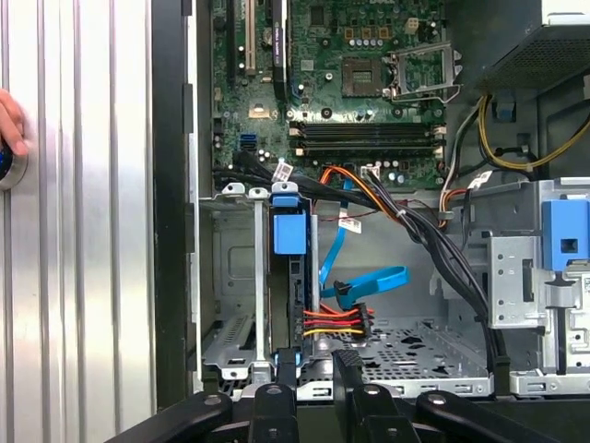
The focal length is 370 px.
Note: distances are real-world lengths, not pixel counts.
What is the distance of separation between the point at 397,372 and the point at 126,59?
1.365ft

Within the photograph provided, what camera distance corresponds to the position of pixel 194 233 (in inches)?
9.22

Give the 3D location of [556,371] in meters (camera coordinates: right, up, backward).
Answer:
(0.177, -0.098, -0.242)

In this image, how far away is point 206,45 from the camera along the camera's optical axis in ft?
1.20

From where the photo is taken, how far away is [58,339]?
401mm

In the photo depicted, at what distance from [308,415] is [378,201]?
0.19 m

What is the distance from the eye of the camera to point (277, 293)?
9.80 inches

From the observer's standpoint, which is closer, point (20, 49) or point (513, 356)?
point (513, 356)

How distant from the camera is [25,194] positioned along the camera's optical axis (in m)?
0.40

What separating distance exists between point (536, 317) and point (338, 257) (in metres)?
0.20

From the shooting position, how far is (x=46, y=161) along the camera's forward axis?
403 millimetres

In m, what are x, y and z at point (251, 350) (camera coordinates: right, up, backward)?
(-0.032, -0.094, -0.278)

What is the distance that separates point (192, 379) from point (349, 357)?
0.12 m

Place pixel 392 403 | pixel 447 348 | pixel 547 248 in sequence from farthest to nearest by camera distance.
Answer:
pixel 447 348, pixel 547 248, pixel 392 403

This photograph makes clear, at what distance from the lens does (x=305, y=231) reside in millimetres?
245

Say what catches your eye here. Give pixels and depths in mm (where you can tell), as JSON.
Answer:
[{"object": "metal drive cage", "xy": [235, 278], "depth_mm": 398}, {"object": "disk", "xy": [288, 232], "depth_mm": 244}, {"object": "flat blue cable", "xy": [369, 281]}, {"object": "motherboard", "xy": [369, 83], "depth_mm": 385}]

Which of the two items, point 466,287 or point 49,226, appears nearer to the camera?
point 466,287

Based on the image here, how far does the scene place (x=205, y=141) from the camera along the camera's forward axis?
35.5cm
